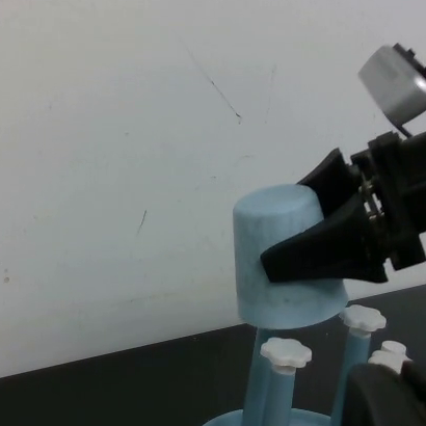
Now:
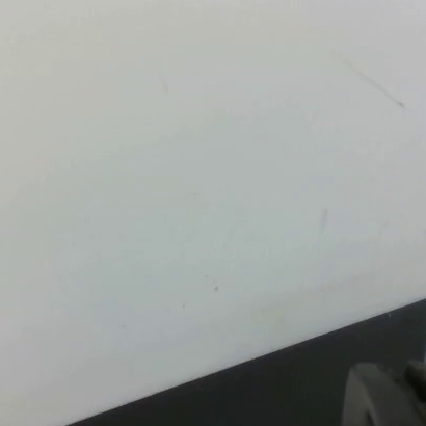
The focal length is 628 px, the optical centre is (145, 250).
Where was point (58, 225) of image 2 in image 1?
out of view
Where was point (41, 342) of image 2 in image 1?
out of view
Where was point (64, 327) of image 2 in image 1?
out of view
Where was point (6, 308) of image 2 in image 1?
out of view
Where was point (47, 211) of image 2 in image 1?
out of view
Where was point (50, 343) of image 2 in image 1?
out of view
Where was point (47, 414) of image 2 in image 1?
out of view
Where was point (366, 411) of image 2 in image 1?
on the gripper
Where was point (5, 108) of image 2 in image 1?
out of view
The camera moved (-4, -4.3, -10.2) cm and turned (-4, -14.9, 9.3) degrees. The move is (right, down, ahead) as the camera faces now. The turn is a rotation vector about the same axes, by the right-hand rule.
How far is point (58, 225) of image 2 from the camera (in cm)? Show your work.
In image 1: out of view, so can't triangulate
Estimated depth ≈ 46.4 cm
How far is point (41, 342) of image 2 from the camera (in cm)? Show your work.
In image 1: out of view, so can't triangulate
Estimated depth ≈ 49.6 cm
